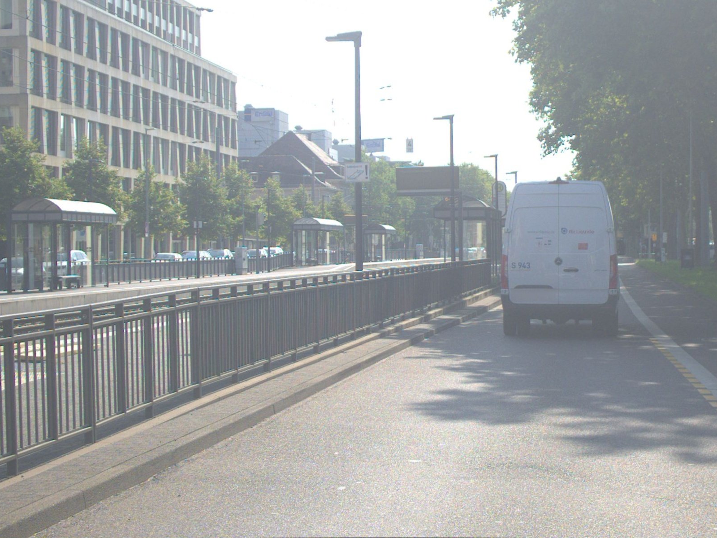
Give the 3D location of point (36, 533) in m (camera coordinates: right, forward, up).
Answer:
(-1.62, 7.76, -1.32)

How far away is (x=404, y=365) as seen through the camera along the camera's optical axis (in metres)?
19.4

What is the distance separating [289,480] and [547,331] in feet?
58.6

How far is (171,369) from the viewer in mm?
12307

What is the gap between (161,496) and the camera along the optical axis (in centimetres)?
924

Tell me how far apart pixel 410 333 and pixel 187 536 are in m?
16.9

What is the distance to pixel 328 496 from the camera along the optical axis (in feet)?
30.8

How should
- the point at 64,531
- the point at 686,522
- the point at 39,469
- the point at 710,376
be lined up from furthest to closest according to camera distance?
1. the point at 710,376
2. the point at 39,469
3. the point at 686,522
4. the point at 64,531

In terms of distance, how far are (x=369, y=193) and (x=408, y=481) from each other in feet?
45.7

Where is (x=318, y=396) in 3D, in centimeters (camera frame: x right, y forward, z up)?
(-39, 1499, -123)

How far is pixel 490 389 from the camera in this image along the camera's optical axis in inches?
644

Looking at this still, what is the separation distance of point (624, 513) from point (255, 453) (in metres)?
3.24

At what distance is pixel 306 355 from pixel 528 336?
29.5 feet

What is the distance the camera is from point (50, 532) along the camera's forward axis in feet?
25.9

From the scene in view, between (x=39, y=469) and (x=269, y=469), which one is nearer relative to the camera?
(x=39, y=469)

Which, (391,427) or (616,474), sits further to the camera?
(391,427)

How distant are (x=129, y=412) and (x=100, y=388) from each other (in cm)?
76

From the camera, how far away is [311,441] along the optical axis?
1182 centimetres

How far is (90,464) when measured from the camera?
9856 mm

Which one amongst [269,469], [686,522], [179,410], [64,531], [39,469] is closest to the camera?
[64,531]

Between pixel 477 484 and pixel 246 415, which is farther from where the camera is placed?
pixel 246 415

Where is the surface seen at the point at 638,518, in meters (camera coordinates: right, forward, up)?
(1.59, 8.69, -1.41)

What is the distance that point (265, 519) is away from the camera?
8492mm
